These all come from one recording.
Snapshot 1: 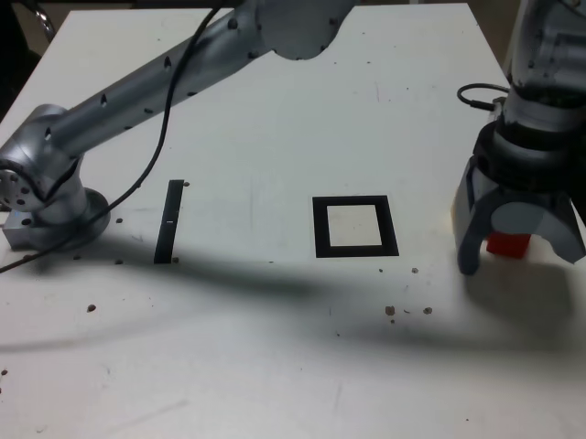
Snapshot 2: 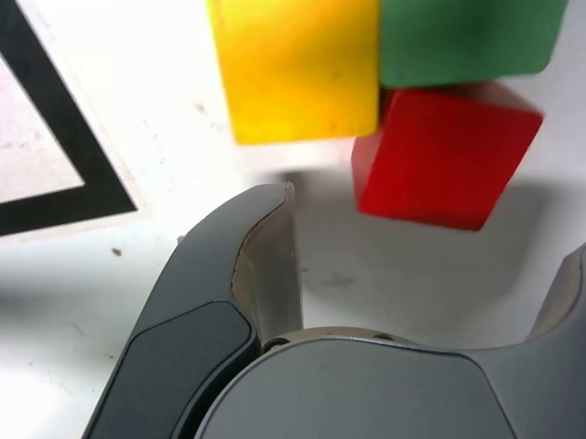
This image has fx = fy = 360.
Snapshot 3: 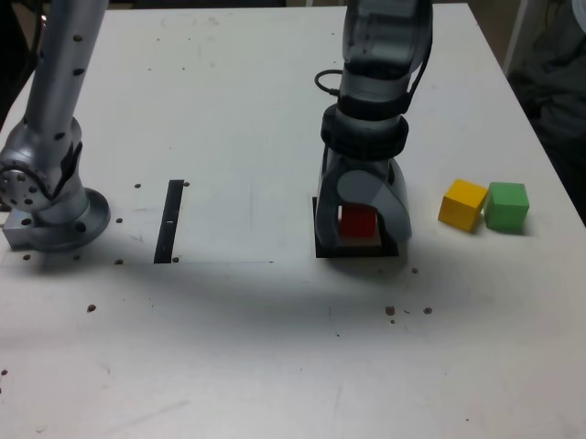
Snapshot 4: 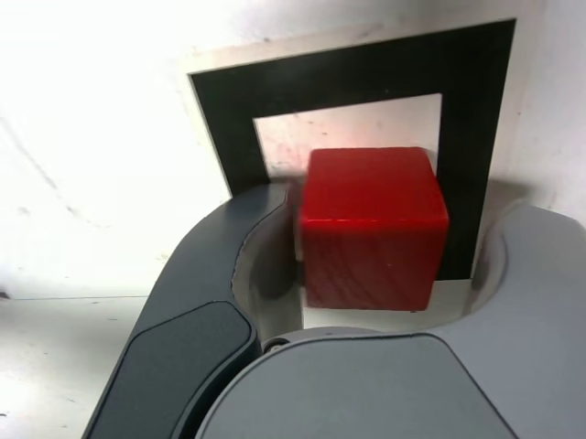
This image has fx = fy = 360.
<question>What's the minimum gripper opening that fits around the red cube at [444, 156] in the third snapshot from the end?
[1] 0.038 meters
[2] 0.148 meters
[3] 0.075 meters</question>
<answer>1</answer>
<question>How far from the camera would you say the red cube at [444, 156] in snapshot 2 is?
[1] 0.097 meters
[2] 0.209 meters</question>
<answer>1</answer>
